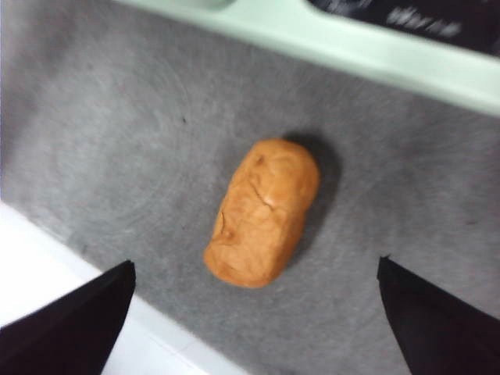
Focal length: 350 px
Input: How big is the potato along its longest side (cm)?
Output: Approx. 9.0 centimetres.
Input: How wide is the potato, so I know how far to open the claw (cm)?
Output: Approx. 5.0 centimetres.
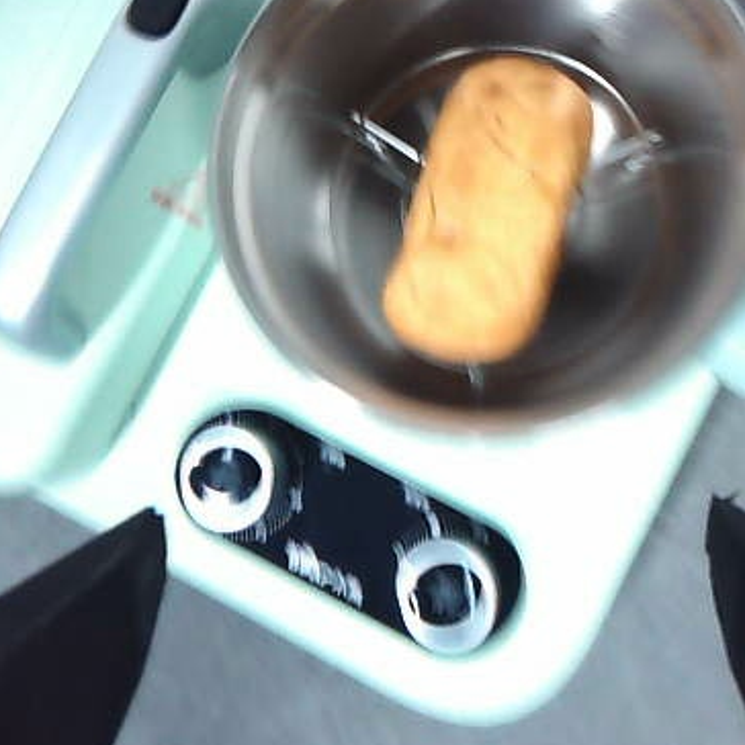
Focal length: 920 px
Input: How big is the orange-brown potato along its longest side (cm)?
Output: Approx. 8.8 centimetres.
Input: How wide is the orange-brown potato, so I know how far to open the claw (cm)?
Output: Approx. 4.4 centimetres.
